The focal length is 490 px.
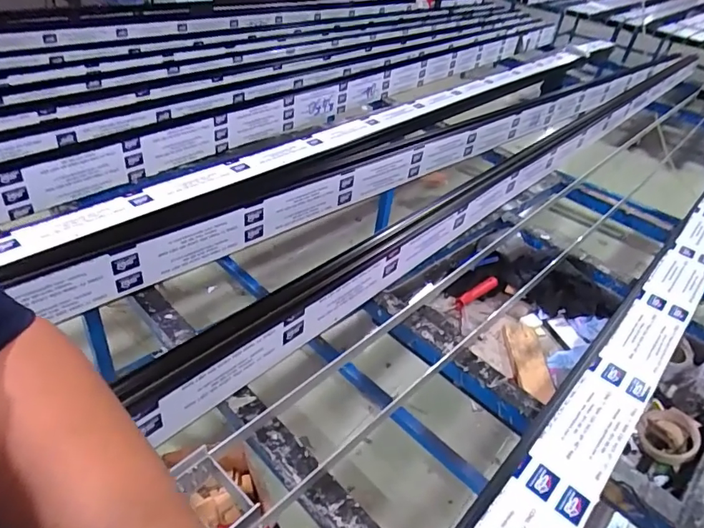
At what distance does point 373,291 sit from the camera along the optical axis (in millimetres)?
913

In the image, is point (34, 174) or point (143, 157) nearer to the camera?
point (34, 174)

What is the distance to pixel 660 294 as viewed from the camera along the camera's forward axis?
97.4 centimetres

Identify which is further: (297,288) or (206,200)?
(206,200)

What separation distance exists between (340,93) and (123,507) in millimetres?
1537

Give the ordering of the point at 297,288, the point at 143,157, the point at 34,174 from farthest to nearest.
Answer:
1. the point at 143,157
2. the point at 34,174
3. the point at 297,288

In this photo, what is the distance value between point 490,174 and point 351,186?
1.117 feet

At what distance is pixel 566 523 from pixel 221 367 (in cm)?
46.9

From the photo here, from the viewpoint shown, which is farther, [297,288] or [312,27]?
[312,27]

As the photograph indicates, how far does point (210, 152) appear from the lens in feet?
4.193

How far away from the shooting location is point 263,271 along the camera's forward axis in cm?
227.5

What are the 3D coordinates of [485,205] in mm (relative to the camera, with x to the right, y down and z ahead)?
(319, -142, 1161)

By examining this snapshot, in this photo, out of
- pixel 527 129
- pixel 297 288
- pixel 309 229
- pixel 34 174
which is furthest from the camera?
pixel 309 229

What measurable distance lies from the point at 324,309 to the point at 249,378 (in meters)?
0.165

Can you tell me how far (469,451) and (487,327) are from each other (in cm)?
83.0

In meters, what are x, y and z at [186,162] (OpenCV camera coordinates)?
(-0.421, -0.258, 1.237)

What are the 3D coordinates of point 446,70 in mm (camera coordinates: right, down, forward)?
(416, -850, 2132)

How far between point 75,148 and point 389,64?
1196mm

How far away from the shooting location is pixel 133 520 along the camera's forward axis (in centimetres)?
23.0

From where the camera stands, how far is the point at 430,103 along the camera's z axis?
1.673 m

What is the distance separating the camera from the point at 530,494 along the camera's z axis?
594 millimetres

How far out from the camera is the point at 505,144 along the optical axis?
1627 millimetres

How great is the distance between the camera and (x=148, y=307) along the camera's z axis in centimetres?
83.9
